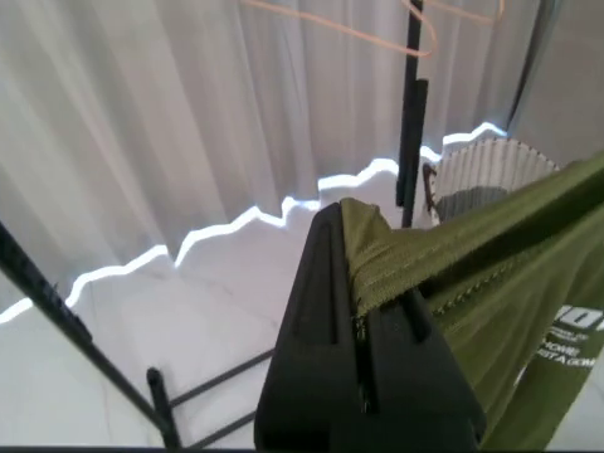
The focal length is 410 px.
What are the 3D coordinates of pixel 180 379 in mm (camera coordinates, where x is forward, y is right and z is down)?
(1168, -346, 439)

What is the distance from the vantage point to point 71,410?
1.130m

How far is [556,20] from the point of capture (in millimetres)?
1407

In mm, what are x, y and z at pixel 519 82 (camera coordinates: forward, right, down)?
(1683, 912, -604)

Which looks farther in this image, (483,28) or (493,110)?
(493,110)

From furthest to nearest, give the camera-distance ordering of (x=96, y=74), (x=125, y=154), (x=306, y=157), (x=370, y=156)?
(x=370, y=156)
(x=306, y=157)
(x=125, y=154)
(x=96, y=74)

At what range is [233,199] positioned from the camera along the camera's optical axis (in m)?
1.548

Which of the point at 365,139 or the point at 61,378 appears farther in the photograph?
the point at 365,139

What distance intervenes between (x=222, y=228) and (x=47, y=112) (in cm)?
69.4

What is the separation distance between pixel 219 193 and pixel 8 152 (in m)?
0.636

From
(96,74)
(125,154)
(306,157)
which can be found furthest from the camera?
(306,157)

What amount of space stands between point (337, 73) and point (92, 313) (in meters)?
1.162

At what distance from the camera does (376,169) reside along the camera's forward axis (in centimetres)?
176.7

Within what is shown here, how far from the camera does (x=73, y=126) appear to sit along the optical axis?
3.758 ft

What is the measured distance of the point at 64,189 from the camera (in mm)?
1242

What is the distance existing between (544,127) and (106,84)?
1.544 m

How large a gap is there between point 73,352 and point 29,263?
0.790 metres

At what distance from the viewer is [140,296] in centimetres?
140.3

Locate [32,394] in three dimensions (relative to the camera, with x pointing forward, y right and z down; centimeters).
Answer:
(117.6, -77.7, 48.5)

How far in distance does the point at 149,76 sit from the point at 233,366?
86.4 cm

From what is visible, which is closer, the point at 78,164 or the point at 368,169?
the point at 78,164

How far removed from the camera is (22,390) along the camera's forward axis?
1.185 metres

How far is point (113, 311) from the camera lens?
4.482 feet
